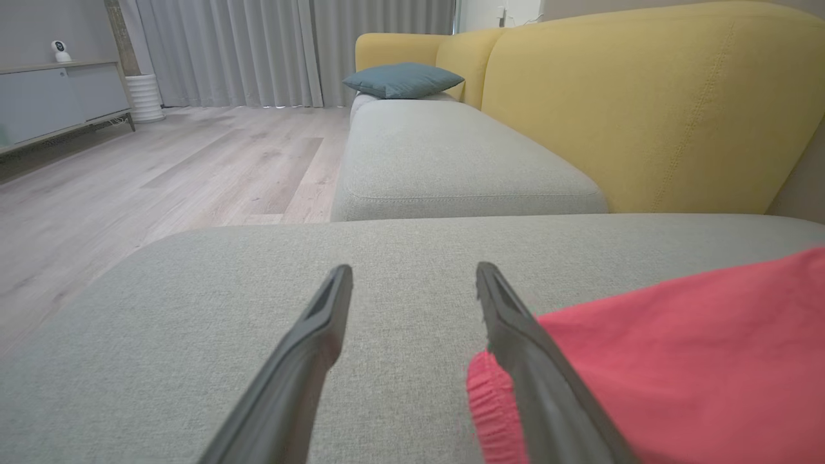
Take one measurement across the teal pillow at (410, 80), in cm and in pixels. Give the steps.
Physical size ~ 64.9 cm
Edge pixels: (343, 80), (463, 80)
Apparent size = 463 - 343 = 120 px
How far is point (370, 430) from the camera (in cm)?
18.0
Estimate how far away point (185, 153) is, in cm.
187.6
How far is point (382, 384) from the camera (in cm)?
20.4
